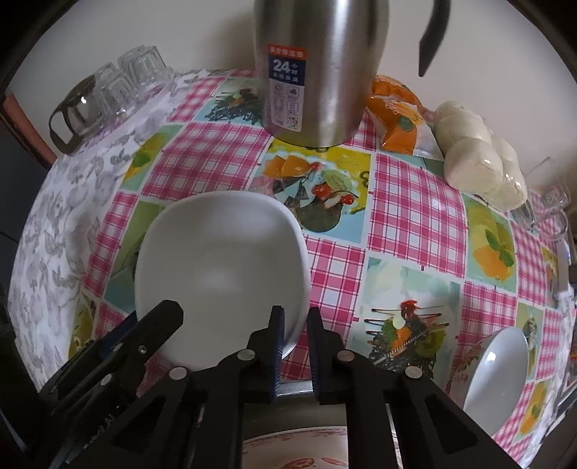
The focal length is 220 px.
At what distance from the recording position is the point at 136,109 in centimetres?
24.3

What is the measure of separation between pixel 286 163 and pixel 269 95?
0.248 ft

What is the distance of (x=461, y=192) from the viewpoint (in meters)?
0.21

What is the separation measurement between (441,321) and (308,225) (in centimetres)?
15.9

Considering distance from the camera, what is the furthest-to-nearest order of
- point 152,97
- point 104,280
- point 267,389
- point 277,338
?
point 152,97
point 104,280
point 277,338
point 267,389

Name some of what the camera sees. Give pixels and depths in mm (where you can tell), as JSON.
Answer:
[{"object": "orange packet", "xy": [400, 115], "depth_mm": 192}, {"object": "white squarish bowl", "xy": [220, 267], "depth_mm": 161}, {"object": "glass mug", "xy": [548, 209]}, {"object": "floral plate", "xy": [299, 451]}, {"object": "metal basin", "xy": [299, 391], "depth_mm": 103}, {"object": "glass pot", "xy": [86, 112]}]

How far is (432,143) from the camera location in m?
0.20

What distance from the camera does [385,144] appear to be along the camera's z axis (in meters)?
0.20

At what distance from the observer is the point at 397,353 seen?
0.16 metres

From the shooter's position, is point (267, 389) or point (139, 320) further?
point (139, 320)

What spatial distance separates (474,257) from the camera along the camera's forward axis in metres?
0.19

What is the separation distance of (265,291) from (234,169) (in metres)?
0.13

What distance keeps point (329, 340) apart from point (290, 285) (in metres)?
0.05

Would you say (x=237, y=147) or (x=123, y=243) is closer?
(x=123, y=243)

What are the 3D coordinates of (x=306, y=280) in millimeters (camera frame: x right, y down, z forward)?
(8, 14, 120)

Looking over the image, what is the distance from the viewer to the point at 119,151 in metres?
0.23

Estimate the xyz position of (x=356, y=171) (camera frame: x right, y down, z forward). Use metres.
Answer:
(0.068, -0.087, 0.216)

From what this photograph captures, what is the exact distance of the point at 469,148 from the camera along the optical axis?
0.533ft
